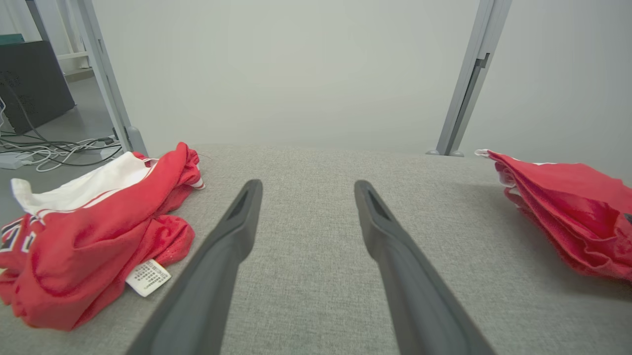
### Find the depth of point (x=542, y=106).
Approximately 59.8 centimetres

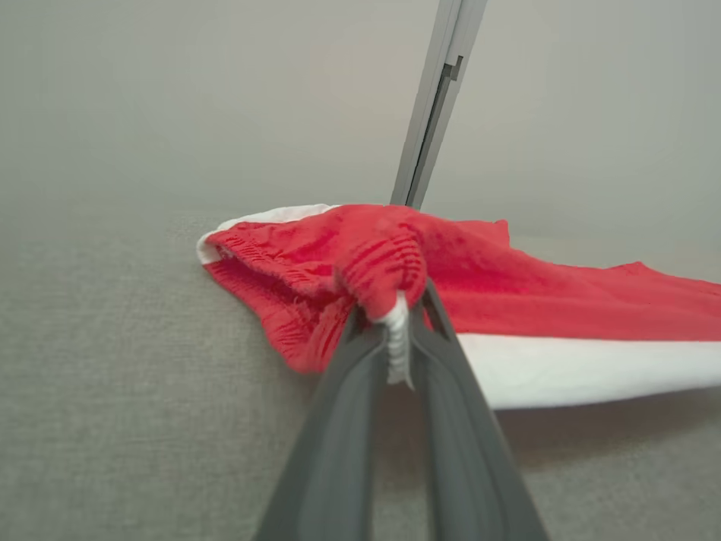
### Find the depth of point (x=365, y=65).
Approximately 50.7 centimetres

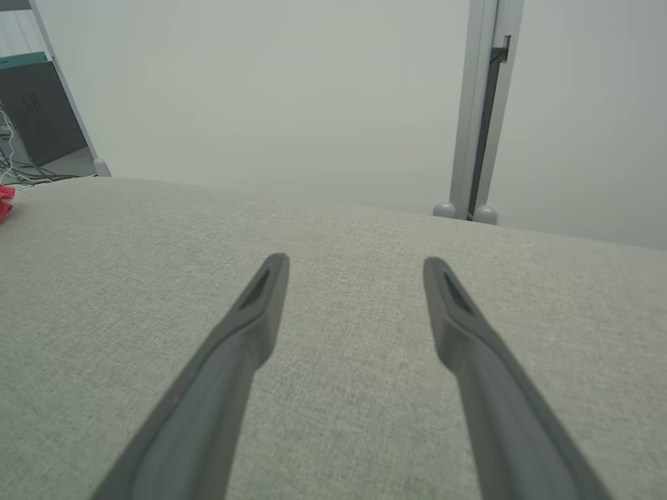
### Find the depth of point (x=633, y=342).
Approximately 16.9 centimetres

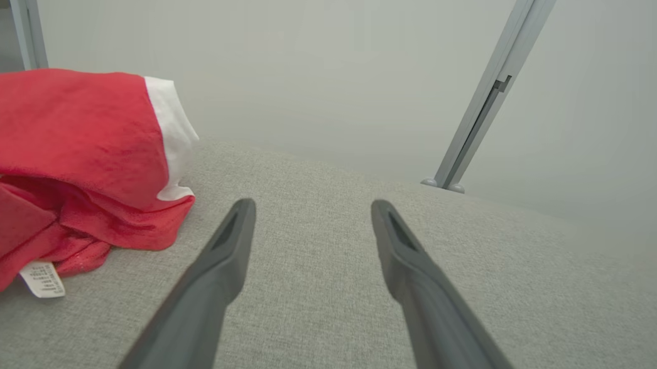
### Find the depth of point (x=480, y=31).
Approximately 58.2 centimetres

